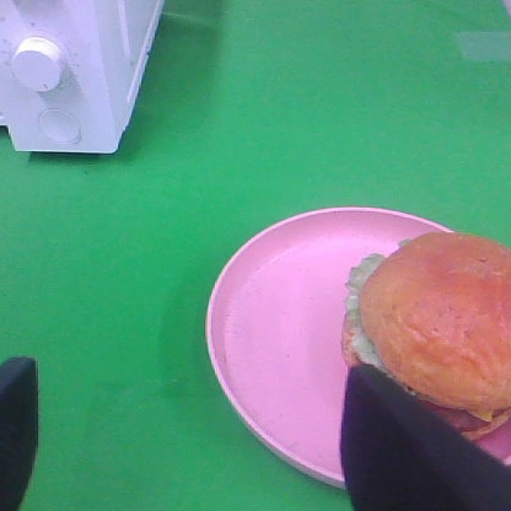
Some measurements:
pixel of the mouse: not found
burger (x, y): (460, 322)
